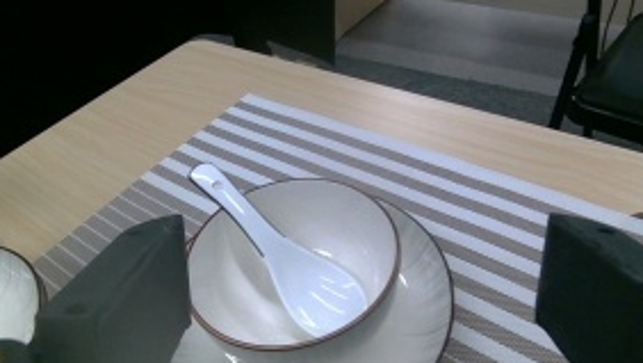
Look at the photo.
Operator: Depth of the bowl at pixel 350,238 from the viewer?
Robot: 0.294 meters
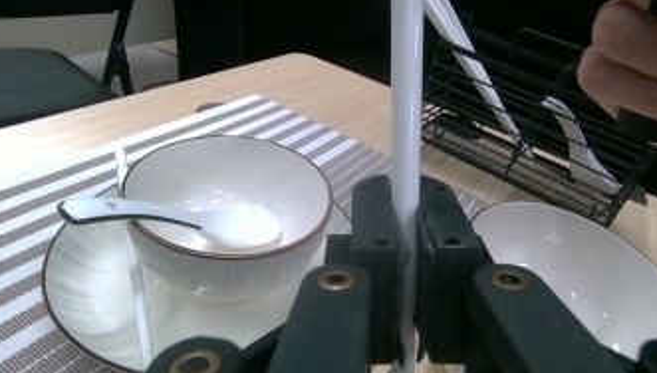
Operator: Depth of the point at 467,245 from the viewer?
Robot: 0.076 meters
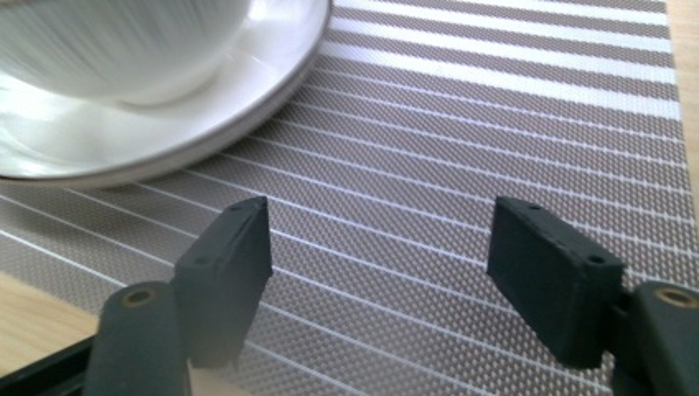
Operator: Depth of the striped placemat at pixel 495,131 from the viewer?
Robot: 0.153 meters
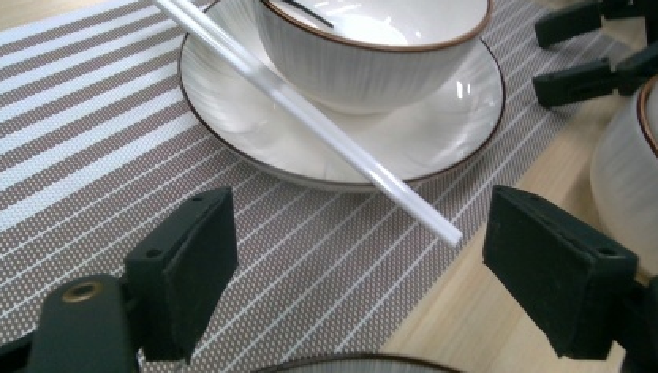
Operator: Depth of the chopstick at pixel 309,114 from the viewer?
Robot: 0.157 meters
